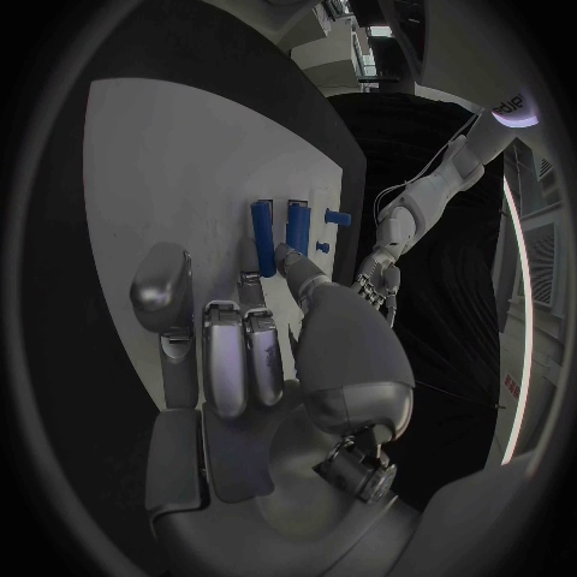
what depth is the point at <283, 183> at ~15.7 centimeters.
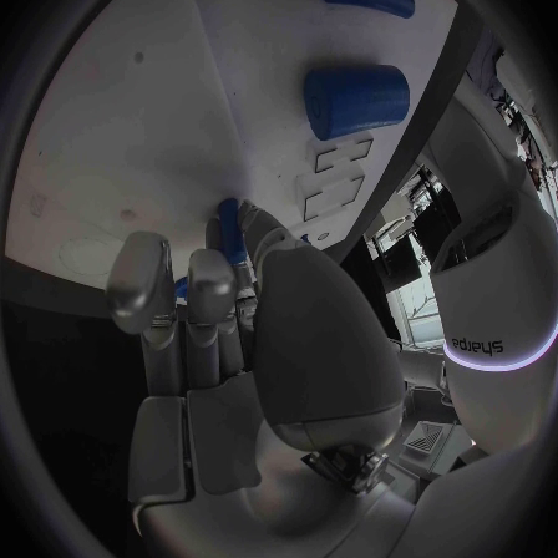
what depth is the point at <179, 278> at ~20.8 centimeters.
